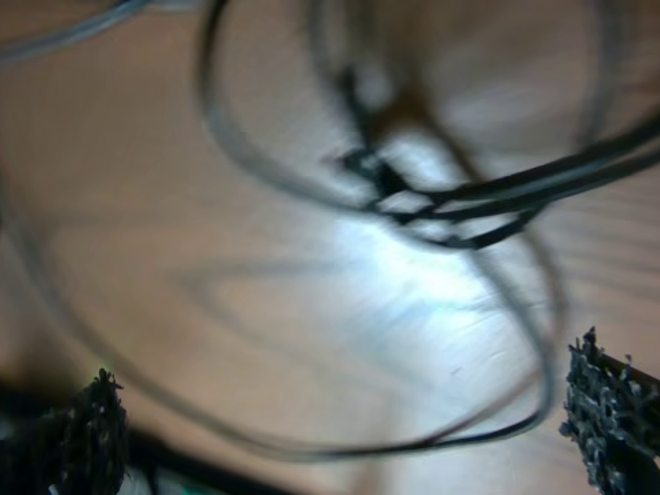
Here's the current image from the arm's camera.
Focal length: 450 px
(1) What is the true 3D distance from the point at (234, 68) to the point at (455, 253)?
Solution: 0.112 meters.
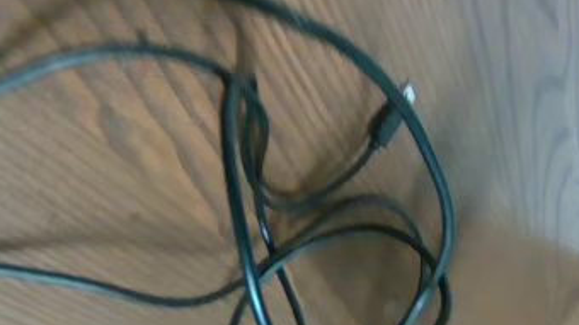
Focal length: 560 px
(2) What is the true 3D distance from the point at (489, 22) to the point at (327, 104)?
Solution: 0.145 meters.
